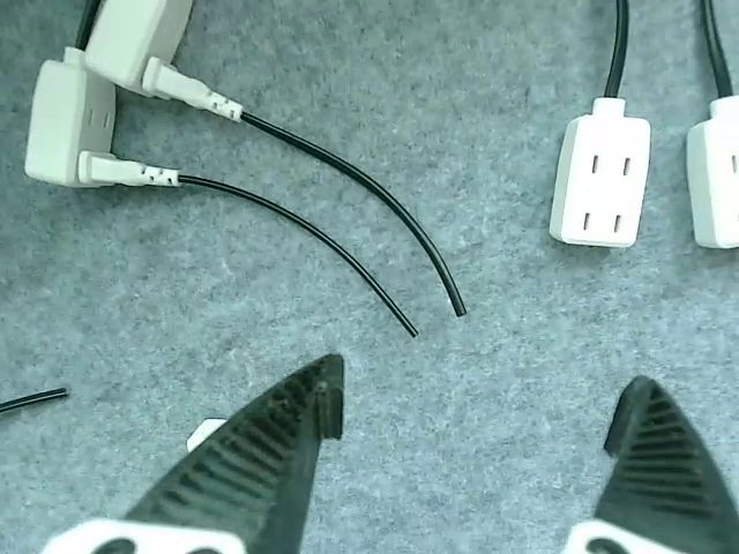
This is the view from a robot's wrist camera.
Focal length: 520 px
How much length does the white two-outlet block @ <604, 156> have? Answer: 5.7 cm
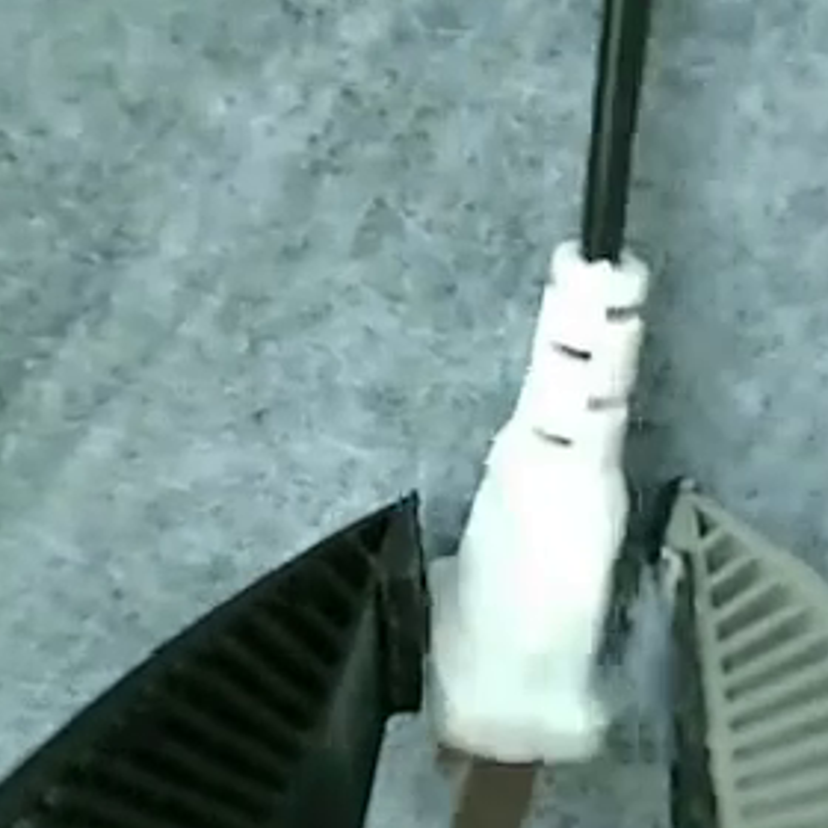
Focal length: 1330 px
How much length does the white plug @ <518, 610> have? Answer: 4.5 cm
